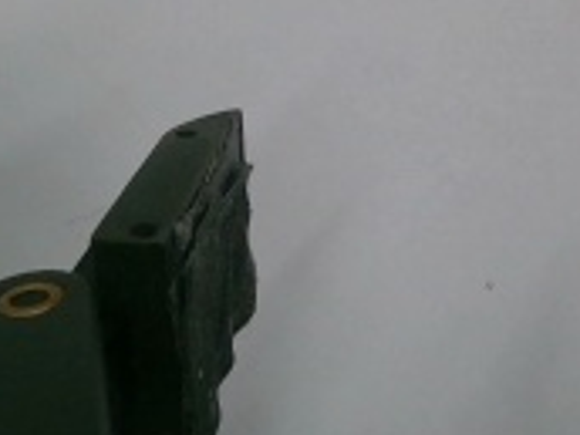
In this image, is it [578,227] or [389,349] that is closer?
[389,349]

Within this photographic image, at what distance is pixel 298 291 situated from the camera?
159 millimetres

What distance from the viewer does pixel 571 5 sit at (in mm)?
214

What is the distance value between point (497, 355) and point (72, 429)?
4.82 inches

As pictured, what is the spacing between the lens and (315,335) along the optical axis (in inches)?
6.14

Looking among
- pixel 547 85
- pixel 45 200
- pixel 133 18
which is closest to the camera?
pixel 45 200

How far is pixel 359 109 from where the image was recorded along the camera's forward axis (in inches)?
7.15

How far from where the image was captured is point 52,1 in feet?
0.574

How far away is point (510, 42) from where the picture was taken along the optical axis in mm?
202

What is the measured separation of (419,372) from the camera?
0.157 meters

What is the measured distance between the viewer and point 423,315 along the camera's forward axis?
6.42 inches

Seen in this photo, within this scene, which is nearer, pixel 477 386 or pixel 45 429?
pixel 45 429

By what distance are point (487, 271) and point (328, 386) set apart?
48 mm

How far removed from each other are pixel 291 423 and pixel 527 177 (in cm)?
8.7

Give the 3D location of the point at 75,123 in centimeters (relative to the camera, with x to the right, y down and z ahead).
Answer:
(-4.7, -2.1, 16.4)

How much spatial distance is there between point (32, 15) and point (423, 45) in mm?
99

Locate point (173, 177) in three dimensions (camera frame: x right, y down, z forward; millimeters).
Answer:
(-13, -5, 87)

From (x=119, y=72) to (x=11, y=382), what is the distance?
119mm

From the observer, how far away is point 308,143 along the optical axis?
175 mm

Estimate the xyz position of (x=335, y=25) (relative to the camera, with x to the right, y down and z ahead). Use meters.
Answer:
(0.012, -0.051, 0.191)

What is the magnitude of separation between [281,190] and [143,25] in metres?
0.054

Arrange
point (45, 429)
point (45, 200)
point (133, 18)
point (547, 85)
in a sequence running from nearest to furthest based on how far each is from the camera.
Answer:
1. point (45, 429)
2. point (45, 200)
3. point (133, 18)
4. point (547, 85)

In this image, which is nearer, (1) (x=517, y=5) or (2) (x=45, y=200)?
(2) (x=45, y=200)
